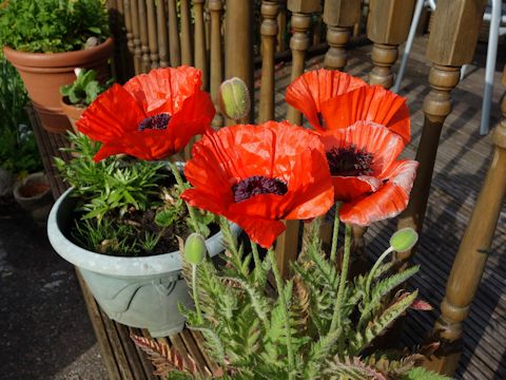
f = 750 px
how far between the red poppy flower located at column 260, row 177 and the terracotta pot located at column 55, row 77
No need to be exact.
around 1.2 metres
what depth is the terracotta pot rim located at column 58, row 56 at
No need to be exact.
around 1.9 metres
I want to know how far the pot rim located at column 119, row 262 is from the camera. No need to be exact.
around 1.2 metres
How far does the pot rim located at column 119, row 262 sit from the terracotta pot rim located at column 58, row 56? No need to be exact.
around 0.9 metres
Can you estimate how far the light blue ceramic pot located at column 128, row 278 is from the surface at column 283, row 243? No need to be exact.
around 0.3 metres
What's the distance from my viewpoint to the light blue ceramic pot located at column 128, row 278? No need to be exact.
around 1.2 metres
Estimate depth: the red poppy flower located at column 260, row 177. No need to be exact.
around 0.9 metres
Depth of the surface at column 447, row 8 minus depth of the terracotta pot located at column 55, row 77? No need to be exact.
around -1.0 metres
